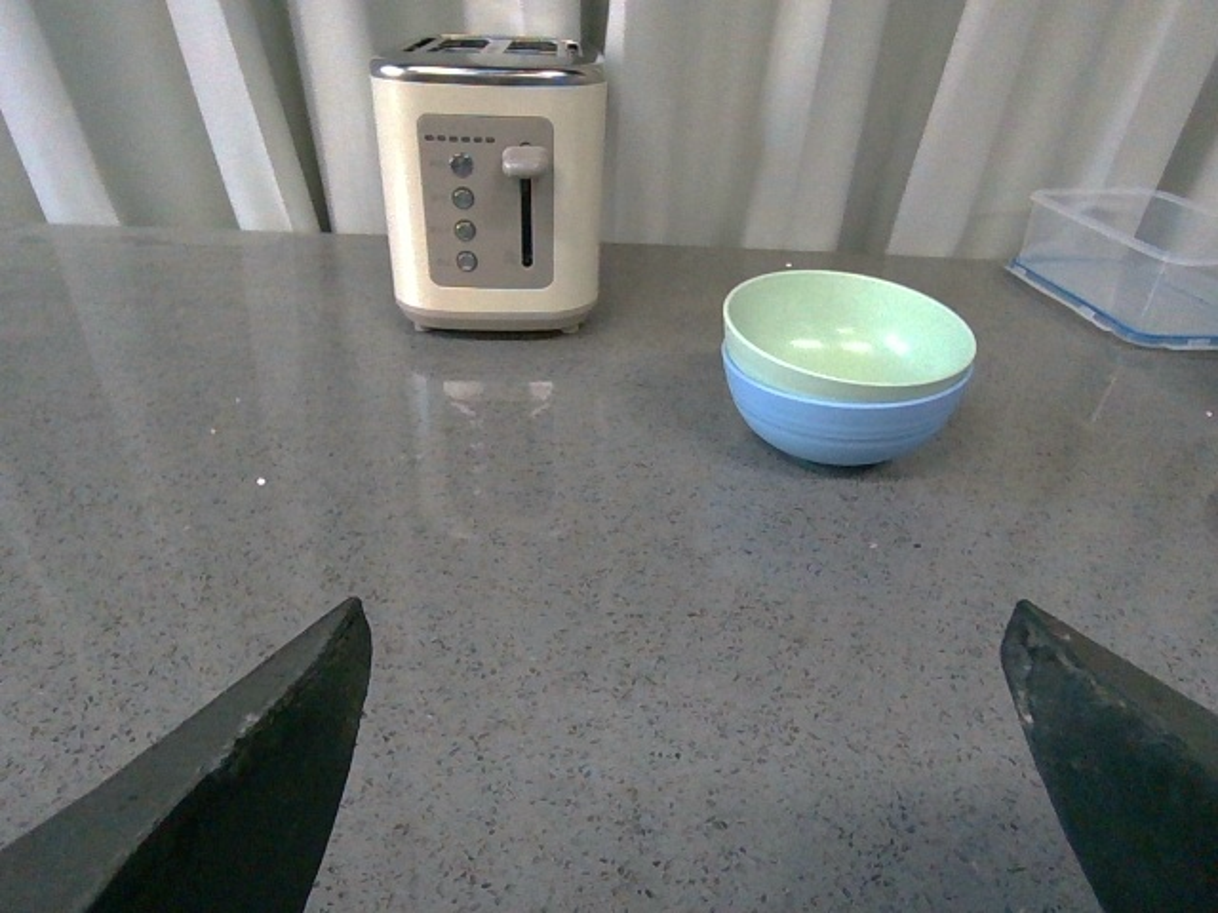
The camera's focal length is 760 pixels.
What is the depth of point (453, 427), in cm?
45.2
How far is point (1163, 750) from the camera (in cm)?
7.5
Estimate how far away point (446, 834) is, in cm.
24.0
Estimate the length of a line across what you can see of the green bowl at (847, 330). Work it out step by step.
Actual size ≈ 14.1 cm
Edges: (726, 335), (973, 335)
Apparent size = 973 - 726 = 247 px
